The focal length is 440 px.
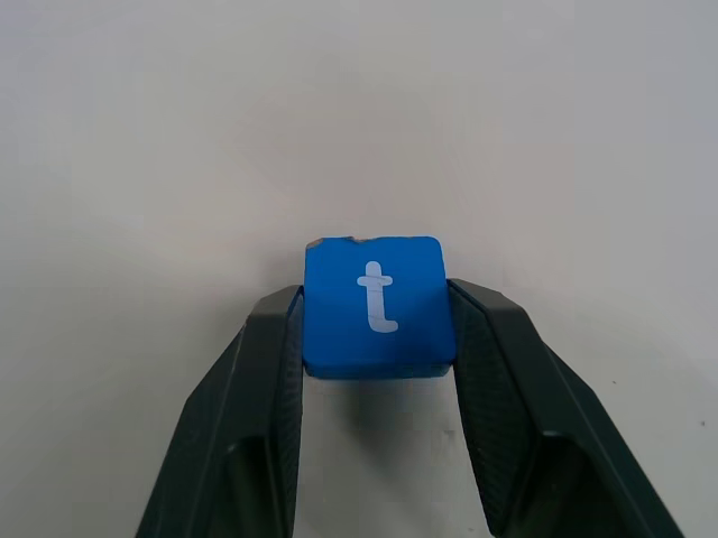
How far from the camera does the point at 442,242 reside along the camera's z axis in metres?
0.123

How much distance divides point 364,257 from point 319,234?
0.026 meters

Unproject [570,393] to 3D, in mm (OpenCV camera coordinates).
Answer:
(31, 18, 62)

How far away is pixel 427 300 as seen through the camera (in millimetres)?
95

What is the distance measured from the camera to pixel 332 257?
10.2 centimetres

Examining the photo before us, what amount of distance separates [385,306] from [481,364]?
26 mm

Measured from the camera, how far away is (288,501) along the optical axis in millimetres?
70

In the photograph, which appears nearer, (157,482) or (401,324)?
(157,482)

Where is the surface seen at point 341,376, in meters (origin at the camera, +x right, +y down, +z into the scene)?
(-0.002, 0.022, 0.091)

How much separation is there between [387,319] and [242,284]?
44 mm

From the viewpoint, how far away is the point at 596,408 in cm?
6.2

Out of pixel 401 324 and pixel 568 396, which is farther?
pixel 401 324

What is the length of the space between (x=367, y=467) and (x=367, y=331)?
0.099ft

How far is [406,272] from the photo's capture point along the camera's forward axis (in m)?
0.099

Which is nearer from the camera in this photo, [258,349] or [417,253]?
[258,349]

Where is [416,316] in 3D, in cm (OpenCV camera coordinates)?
(1.3, 1.0, 9.3)

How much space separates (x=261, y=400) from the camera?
0.061 meters

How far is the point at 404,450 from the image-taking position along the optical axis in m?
0.097

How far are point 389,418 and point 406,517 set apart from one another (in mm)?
20

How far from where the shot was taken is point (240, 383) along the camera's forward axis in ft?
0.210

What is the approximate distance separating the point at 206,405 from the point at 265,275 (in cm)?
5.7
